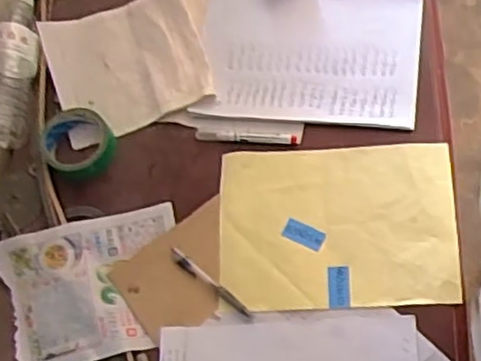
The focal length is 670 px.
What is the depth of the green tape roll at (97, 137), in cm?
87.1
